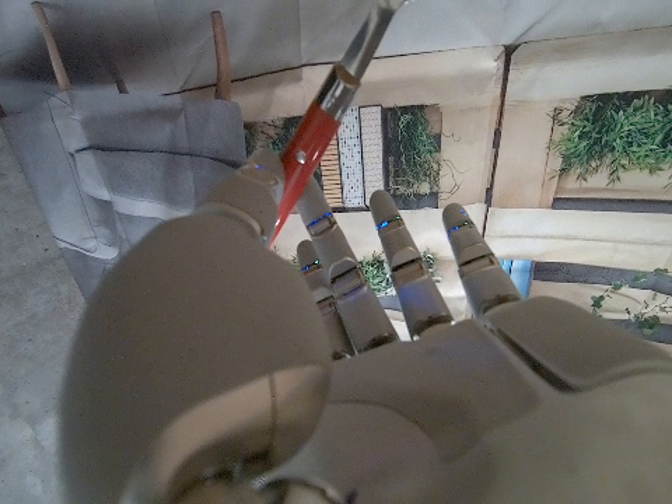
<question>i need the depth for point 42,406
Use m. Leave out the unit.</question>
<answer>0.794</answer>
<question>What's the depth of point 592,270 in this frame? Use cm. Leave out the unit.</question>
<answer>45.7</answer>
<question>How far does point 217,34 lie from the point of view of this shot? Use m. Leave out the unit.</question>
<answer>0.458</answer>
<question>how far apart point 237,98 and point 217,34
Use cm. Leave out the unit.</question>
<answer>8.3</answer>
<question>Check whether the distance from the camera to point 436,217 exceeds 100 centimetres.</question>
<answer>Nope.</answer>
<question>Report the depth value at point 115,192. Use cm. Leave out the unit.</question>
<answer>63.1</answer>
